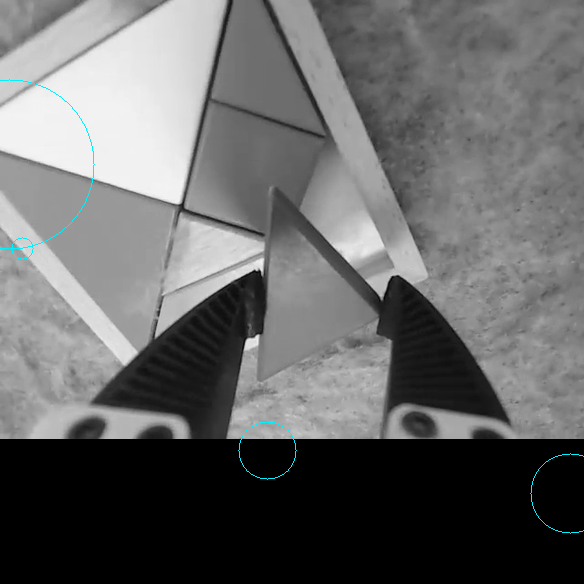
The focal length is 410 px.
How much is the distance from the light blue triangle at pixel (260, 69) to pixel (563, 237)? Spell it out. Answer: one hundred nineteen millimetres
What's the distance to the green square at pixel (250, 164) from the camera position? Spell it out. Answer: one hundred thirty-eight millimetres
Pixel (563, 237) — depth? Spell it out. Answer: one hundred forty-seven millimetres
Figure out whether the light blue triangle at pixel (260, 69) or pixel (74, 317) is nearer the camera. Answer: the light blue triangle at pixel (260, 69)
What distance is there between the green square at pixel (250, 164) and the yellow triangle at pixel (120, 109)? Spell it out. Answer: forty-five millimetres
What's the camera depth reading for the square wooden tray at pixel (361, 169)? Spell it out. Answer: one hundred thirty-nine millimetres
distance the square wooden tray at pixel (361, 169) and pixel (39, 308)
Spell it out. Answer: one hundred forty-nine millimetres
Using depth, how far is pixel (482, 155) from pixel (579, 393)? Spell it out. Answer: one hundred twenty-seven millimetres
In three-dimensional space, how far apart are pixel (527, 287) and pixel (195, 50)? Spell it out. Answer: one hundred forty-five millimetres
